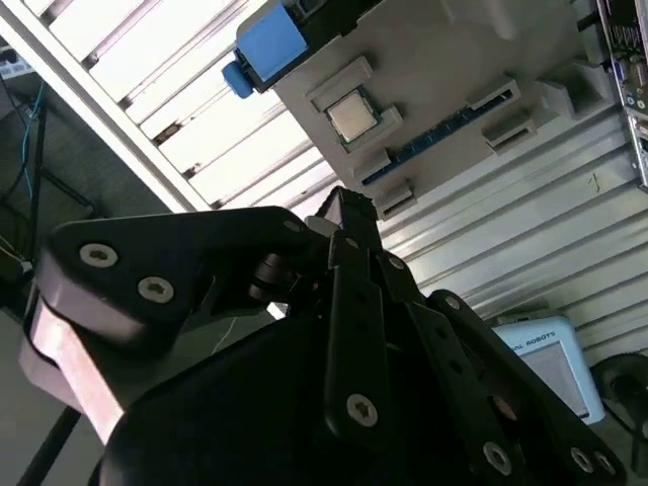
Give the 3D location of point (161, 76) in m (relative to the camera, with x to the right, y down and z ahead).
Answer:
(-0.135, -0.139, 0.337)

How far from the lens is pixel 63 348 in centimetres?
7.3

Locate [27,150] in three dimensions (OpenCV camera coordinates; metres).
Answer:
(-0.853, -0.263, 1.151)

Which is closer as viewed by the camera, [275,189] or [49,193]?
[275,189]

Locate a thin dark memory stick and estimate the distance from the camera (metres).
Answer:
(447, 132), 0.324 metres

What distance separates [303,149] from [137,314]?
1.031 feet

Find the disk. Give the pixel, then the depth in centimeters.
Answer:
[268, 46], 17.6 centimeters

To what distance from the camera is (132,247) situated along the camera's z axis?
0.080m

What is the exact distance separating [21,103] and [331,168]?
120.2 centimetres

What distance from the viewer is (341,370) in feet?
0.230

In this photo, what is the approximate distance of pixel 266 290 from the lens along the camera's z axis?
0.108 metres

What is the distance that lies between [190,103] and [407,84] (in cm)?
18.5

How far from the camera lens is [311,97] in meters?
0.325

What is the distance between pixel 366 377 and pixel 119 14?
35.7 cm

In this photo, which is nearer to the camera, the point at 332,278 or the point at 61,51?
the point at 332,278

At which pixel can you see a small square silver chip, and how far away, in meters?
(352, 114), 0.332 meters

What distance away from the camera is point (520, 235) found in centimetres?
40.7

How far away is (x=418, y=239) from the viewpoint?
41.3 cm

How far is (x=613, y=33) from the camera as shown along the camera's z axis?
0.290 meters
